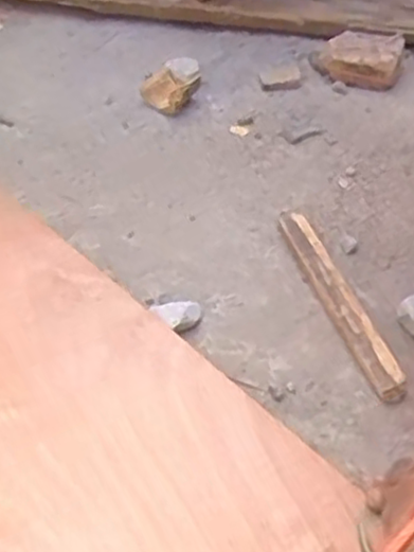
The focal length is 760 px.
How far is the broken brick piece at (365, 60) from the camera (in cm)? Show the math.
Edge pixels: (315, 57), (401, 63)
True span ≈ 12.1 cm
Apparent span = √((401 - 315)² + (63 - 57)²) = 86 px
Distance = focal length × true span / apparent span = 760 × 12.1 / 86 = 106.9 cm
